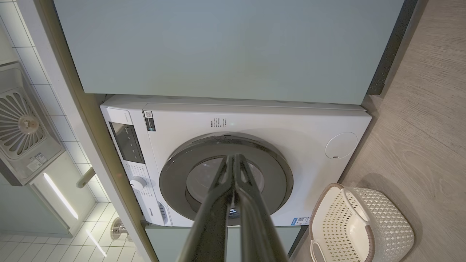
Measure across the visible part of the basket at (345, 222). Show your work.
Real size ≈ 30.7 cm
Edges: (310, 222), (407, 222)
Apparent size = 407 − 310 = 97 px
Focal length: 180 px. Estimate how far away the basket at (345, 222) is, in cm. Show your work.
Depth = focal length × real size / apparent size = 180 × 30.7 / 97 = 57.0 cm
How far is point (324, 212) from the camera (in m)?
0.64
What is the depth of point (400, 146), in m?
0.48
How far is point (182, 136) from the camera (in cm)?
55.0
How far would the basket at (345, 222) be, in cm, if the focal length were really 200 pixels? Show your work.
Depth = focal length × real size / apparent size = 200 × 30.7 / 97 = 63.3 cm
